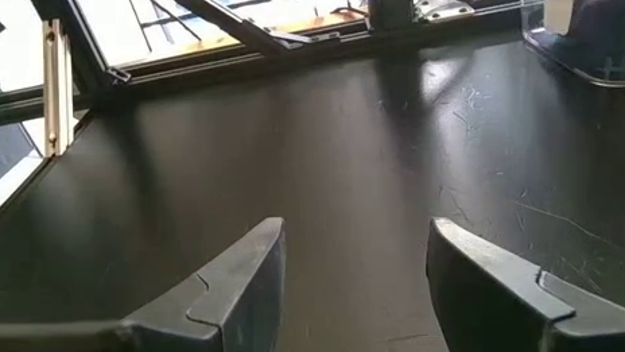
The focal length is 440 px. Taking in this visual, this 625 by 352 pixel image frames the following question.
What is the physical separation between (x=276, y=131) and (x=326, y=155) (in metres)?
0.068

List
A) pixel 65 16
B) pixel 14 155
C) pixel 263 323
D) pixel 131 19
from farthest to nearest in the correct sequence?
pixel 131 19, pixel 14 155, pixel 65 16, pixel 263 323

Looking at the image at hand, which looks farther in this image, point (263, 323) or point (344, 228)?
point (344, 228)

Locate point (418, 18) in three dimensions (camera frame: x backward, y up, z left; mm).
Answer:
(-473, 174, -116)

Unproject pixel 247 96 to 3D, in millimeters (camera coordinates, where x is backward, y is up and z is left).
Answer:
(-463, 85, 69)

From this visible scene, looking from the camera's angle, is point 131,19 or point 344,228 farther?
point 131,19

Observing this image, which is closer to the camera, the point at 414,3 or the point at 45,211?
the point at 45,211

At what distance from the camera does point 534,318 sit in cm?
6.2

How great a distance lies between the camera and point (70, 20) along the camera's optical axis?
461mm

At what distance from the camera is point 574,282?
208 mm

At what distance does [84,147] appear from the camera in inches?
17.39

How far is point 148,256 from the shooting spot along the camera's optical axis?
11.28 inches

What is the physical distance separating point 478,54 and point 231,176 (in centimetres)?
27.3

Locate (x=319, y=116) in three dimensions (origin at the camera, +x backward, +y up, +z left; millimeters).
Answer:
(-393, 54, -7)

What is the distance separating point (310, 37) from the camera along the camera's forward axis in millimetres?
522

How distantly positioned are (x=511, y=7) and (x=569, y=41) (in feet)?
0.412

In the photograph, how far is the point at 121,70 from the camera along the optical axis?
20.45 inches

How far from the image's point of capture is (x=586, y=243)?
8.83 inches

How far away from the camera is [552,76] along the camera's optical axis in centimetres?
36.5

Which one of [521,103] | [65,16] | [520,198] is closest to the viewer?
[520,198]

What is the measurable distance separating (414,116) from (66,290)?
280mm

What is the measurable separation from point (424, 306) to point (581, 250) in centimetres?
8.6

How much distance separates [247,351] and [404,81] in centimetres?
37.5
